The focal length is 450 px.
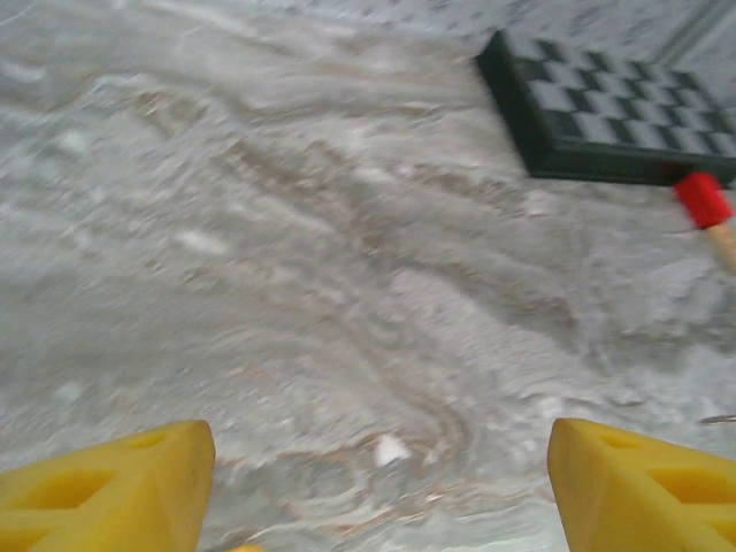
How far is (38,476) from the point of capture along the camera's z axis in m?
0.07

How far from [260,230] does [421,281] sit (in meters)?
0.12

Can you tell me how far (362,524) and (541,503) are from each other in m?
0.12

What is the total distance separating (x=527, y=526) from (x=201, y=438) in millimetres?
264

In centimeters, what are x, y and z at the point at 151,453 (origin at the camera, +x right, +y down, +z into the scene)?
(-3.7, 3.0, 7.5)

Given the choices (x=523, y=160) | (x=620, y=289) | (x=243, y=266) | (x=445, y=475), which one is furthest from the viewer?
(x=523, y=160)

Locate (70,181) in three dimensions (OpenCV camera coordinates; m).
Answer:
(-0.194, -0.061, 0.286)

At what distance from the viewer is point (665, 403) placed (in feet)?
1.22

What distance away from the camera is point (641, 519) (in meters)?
0.06

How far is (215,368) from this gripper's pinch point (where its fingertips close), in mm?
194

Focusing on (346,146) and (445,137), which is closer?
(346,146)

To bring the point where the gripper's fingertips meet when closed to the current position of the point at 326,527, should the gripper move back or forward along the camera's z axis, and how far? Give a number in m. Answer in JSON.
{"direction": "forward", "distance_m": 0.149}

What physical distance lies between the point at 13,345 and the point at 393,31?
461mm

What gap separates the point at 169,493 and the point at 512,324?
0.31 m

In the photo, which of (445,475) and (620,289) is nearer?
(445,475)

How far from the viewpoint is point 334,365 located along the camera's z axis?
0.946 feet

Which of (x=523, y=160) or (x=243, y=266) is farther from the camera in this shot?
(x=523, y=160)

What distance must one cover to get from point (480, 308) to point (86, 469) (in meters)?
0.31

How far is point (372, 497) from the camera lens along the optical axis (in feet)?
0.84

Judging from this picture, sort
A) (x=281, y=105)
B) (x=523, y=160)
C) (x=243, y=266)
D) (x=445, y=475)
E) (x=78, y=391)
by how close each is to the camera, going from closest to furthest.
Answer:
(x=78, y=391)
(x=445, y=475)
(x=243, y=266)
(x=281, y=105)
(x=523, y=160)

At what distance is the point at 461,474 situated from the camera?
0.28 meters

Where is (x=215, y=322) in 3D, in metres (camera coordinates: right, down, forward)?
(-0.096, 0.028, 0.275)

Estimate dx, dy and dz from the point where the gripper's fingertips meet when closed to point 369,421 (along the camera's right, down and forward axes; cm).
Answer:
(-0.4, 5.4, 18.6)

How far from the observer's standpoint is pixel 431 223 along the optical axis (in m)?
0.38

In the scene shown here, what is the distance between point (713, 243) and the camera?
1.676ft

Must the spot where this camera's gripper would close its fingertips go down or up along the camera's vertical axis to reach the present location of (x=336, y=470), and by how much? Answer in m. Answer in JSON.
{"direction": "down", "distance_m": 0.076}

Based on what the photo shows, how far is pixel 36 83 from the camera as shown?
31.2cm
